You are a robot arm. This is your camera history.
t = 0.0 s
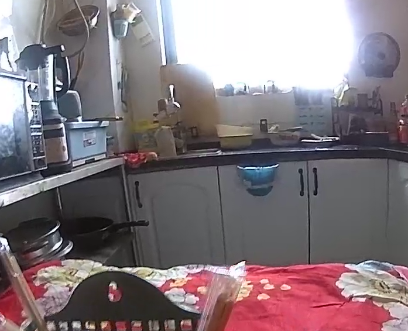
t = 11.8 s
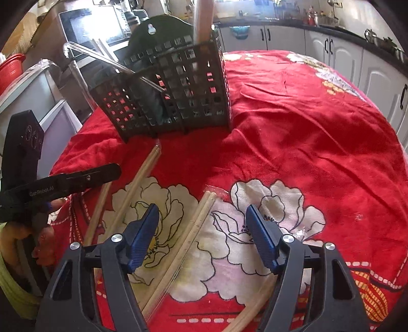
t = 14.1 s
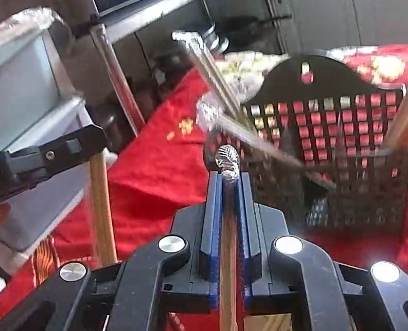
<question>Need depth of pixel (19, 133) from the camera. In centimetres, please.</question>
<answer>49</answer>
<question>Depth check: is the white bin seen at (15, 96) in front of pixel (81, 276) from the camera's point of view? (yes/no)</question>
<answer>No</answer>
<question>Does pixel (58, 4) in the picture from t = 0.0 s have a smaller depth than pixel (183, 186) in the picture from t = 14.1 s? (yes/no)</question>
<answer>No</answer>
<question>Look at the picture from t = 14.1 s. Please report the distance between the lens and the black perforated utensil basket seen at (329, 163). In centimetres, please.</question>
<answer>23</answer>
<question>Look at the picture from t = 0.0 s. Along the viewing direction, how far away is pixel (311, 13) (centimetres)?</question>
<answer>217</answer>
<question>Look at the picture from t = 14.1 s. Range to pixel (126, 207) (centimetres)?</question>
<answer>44</answer>
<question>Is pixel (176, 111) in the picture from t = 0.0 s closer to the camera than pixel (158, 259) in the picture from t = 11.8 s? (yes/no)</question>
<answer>No</answer>
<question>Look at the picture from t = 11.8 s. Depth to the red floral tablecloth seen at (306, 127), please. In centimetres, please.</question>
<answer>14</answer>
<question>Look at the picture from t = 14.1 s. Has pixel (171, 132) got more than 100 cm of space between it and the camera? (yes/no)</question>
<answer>No</answer>
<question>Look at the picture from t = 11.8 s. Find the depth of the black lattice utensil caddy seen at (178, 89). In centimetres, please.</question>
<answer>16</answer>
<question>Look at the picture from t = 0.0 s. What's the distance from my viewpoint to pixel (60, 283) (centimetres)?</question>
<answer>62</answer>
